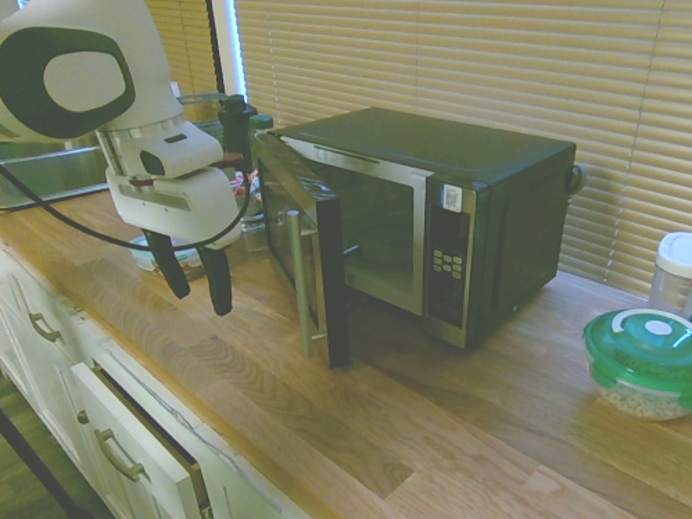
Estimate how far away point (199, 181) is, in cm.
52.6
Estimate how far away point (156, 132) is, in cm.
53.0
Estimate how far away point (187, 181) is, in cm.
52.1
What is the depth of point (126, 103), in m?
0.486
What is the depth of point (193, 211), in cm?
54.4
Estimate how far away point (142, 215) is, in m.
0.616
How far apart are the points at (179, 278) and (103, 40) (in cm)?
29.1
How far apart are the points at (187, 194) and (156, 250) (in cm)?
16.3
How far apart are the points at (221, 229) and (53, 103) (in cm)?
17.2
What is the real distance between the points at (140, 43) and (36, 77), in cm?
11.3
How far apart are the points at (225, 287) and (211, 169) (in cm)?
14.1
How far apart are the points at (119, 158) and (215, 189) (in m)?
0.098
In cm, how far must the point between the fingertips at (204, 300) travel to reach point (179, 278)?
4.6
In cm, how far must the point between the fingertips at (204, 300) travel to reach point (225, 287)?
5.9
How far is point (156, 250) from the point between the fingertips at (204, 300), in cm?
8.2
